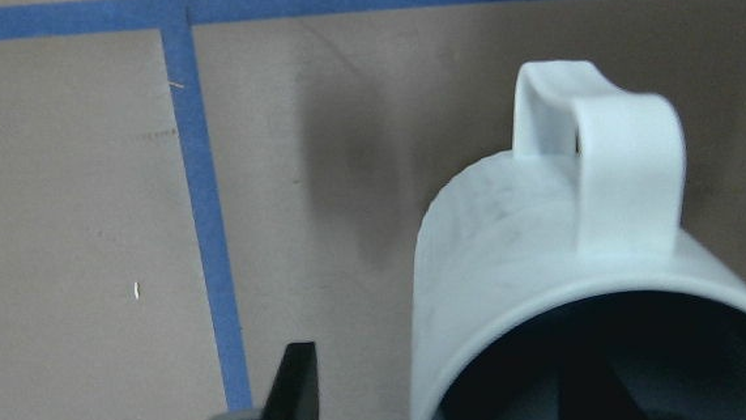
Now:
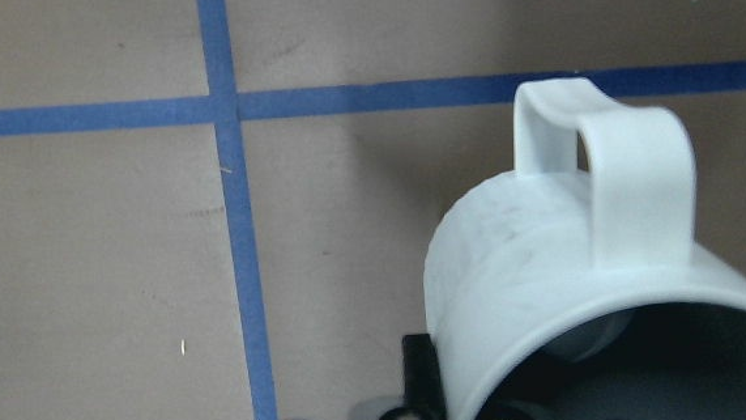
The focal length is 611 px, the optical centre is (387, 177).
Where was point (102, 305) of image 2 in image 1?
[42, 244]
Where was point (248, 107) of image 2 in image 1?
[200, 9]
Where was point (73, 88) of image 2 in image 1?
out of view
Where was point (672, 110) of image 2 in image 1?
[700, 10]
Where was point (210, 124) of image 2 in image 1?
[156, 30]
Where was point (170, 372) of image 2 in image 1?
[124, 318]
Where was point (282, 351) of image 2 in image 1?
[250, 294]
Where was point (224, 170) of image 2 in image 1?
[174, 85]
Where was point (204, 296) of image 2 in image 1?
[158, 233]
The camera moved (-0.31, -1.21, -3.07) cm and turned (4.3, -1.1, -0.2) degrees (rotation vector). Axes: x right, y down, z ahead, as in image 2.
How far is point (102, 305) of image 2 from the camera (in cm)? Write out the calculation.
In image 1: (42, 244)
Lens distortion: small
Without the rotation = (42, 244) rotated by (-4.3, 1.1, 0.2) degrees = (53, 289)
Disparity in x = 53 - 102 = -49 px
Pixels from centre = 53 - 387 = -334 px
Depth = (focal length * move right - pixels from centre * move ahead) / disparity = (611 * (-0.31) - (-334) * (-3.07)) / (-49) = (-189.41 - 1025.38) / (-49) = -1214.79 / (-49) = 24.8 cm
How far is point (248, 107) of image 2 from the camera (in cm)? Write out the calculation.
In image 1: (200, 9)
Lens distortion: small
Without the rotation = (200, 9) rotated by (-4.3, 1.1, 0.2) degrees = (216, 58)
Disparity in y = 58 - 107 = -49 px
Pixels from centre = 58 - 177 = -119 px
Depth = (focal length * move down - pixels from centre * move ahead) / disparity = (611 * (-1.21) - (-119) * (-3.07)) / (-49) = (-739.31 - 365.33) / (-49) = -1104.64 / (-49) = 22.5 cm
